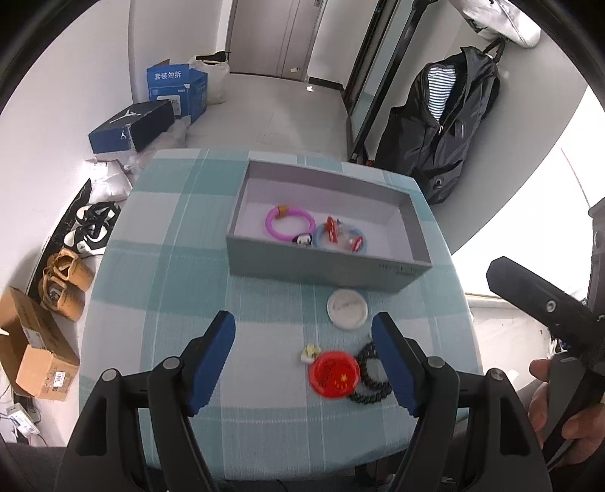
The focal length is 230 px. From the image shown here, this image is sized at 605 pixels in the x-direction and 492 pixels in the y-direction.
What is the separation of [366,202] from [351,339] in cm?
15.1

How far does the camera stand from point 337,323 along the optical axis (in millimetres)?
209

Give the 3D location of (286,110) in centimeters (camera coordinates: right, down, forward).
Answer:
(-11.0, -99.6, 134.6)

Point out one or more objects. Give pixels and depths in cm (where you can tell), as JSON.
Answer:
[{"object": "dark backpack", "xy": [446, 125], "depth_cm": 35.6}, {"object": "red hair clip", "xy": [334, 374], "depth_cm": 17.5}, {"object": "pink ring", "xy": [290, 224]}, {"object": "light blue ring", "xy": [338, 238]}, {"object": "white round disc", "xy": [347, 309], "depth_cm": 21.8}, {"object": "table", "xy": [170, 265], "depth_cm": 20.1}]

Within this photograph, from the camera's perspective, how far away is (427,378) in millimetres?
65

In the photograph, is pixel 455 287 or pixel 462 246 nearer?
pixel 455 287

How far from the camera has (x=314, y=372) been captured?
177mm

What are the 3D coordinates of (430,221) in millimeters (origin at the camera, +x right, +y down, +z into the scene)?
(198, -56, 319)

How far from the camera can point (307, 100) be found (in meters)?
1.536

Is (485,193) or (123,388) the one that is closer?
(123,388)

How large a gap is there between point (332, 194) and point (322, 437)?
9.49 inches

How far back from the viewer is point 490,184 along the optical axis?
0.355 metres

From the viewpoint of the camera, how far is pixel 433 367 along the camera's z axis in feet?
0.220

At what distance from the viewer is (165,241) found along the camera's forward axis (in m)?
0.212

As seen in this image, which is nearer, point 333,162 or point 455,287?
point 455,287

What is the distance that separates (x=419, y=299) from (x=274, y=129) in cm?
124.5

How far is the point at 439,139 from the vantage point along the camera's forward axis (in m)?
0.383

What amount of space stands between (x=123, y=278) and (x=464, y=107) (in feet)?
2.012
